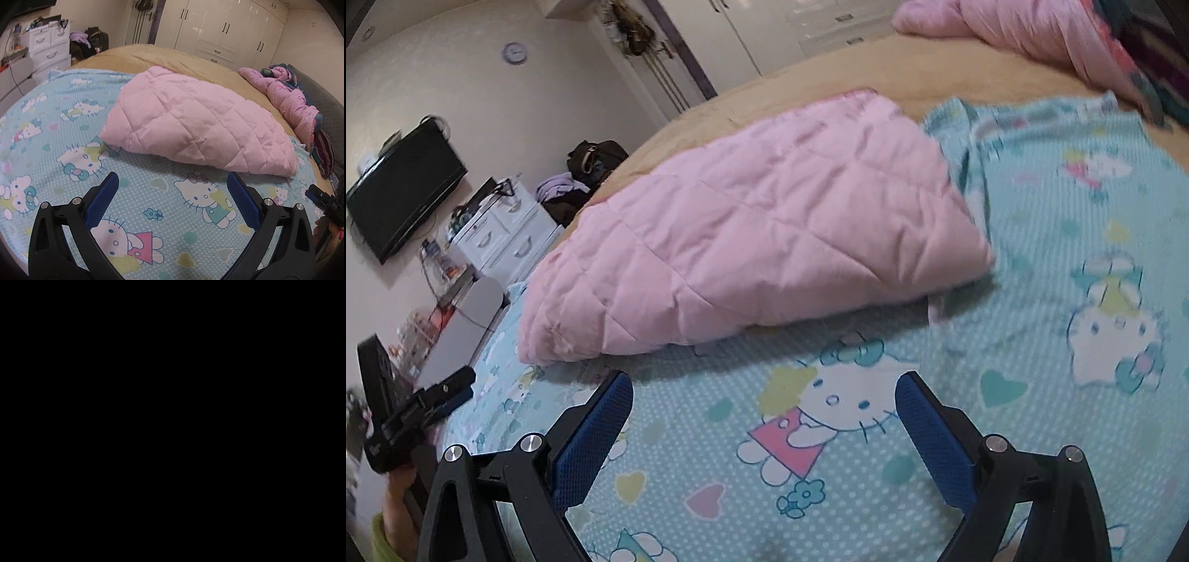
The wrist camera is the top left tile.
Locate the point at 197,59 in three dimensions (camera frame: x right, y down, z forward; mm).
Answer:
(273, -852, 1258)

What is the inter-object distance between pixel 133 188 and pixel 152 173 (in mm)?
46

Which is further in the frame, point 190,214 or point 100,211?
point 190,214

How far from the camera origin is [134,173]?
0.218m

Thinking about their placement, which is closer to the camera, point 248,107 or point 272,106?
point 248,107

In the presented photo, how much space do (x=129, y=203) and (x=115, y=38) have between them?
11.076 ft

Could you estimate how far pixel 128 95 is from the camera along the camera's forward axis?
9.51 inches

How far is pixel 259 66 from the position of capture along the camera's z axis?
81.62 inches

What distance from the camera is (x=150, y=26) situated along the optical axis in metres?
1.973

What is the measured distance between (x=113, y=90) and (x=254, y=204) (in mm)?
447

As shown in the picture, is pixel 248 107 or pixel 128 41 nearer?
pixel 248 107

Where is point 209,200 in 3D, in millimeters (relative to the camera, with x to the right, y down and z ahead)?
(70, 116, 218)

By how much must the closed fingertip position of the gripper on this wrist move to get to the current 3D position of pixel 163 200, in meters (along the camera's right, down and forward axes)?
(-0.014, 0.068, 0.067)

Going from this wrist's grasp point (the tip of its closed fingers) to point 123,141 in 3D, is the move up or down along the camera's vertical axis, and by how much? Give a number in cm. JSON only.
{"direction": "up", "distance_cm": 2.7}

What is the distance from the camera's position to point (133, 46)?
1062mm

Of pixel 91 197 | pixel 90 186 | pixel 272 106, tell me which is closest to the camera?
pixel 91 197

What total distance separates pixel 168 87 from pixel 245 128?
19.4cm

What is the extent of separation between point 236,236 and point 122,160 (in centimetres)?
25.9

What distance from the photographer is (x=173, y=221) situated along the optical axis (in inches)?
6.90

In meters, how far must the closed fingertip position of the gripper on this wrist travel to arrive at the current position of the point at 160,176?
0.107

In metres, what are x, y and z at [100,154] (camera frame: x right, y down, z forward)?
(-0.134, 0.032, 0.222)

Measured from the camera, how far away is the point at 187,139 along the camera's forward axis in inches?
8.63

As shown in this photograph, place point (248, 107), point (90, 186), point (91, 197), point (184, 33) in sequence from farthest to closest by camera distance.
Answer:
point (184, 33)
point (248, 107)
point (90, 186)
point (91, 197)

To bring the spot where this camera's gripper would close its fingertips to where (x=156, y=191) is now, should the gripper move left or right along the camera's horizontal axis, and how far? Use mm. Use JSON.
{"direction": "left", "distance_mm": 26}

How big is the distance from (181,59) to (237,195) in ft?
3.909

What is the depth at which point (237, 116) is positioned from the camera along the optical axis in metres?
0.274

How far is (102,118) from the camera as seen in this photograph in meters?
0.287
